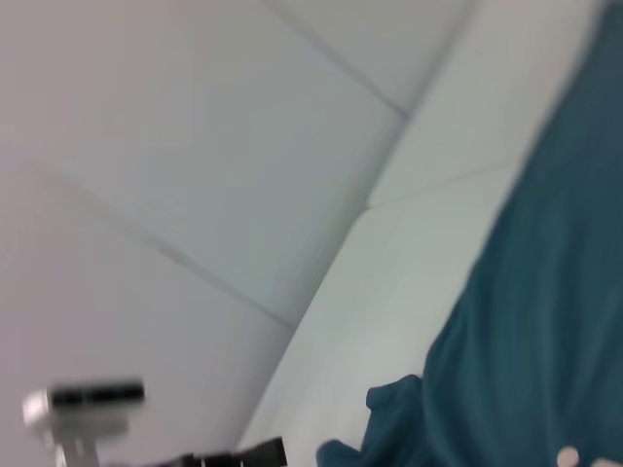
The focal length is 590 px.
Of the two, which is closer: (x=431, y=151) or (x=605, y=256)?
(x=605, y=256)

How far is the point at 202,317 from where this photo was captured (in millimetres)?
859

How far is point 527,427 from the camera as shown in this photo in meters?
0.38

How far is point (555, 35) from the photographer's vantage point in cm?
76.1

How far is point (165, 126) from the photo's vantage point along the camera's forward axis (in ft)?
2.81

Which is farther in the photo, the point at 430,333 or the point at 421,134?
the point at 421,134

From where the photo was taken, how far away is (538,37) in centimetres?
80.3

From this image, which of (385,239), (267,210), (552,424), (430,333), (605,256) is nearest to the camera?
(552,424)

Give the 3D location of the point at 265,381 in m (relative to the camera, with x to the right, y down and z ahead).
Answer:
(-0.077, 0.217, 0.878)

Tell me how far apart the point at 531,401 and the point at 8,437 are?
679 millimetres

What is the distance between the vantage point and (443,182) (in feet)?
2.42

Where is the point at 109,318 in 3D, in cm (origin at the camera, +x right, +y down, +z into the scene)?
(-28.6, 11.4, 81.9)

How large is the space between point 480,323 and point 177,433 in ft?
1.73

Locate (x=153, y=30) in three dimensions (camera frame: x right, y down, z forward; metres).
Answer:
(-0.236, -0.296, 0.856)

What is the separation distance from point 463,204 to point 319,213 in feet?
1.03

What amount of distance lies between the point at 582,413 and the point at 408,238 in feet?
1.25

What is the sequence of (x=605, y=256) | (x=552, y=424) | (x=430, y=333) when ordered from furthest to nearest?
(x=430, y=333)
(x=605, y=256)
(x=552, y=424)

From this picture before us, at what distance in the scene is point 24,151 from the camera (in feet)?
2.61

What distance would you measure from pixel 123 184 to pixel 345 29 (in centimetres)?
42.7

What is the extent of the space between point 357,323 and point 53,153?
0.47 metres

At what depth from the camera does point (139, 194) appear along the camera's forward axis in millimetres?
841

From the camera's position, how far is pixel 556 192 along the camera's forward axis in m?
0.51

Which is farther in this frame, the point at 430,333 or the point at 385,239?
the point at 385,239
